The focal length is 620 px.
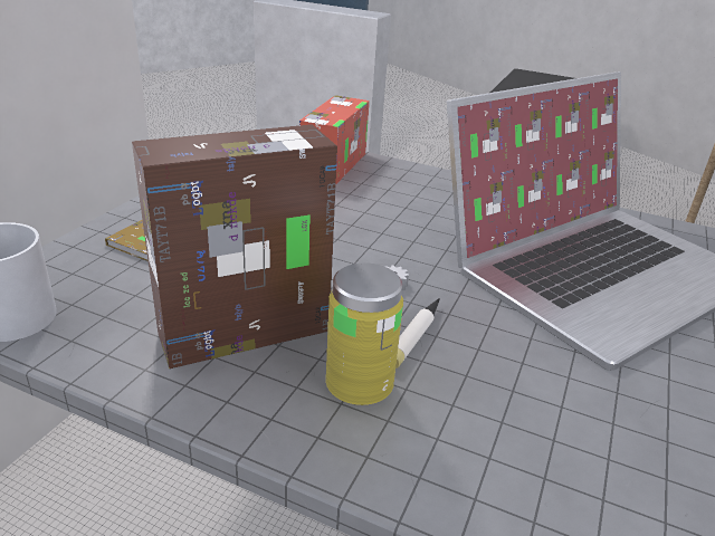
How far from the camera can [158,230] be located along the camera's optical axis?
0.529 metres

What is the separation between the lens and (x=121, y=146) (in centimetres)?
129.0

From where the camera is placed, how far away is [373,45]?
2.270 metres

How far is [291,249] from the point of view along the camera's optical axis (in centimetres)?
59.8

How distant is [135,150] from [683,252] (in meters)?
0.716

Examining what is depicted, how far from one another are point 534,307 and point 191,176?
1.355 ft

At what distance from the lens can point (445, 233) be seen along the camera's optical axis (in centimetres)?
88.2

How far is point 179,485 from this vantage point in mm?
1222

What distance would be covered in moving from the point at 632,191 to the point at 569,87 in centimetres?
197.9

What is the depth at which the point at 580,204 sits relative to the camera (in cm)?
89.9

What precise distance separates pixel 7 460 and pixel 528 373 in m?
1.088

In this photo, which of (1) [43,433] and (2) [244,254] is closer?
(2) [244,254]

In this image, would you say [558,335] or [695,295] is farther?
[695,295]

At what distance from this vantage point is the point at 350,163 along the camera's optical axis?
1.051m

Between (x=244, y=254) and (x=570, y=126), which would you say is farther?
(x=570, y=126)

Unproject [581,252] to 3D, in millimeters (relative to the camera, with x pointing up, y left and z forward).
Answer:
(20, -300, 831)

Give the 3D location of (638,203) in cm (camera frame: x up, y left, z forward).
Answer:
(25.9, -113.4, 250.8)
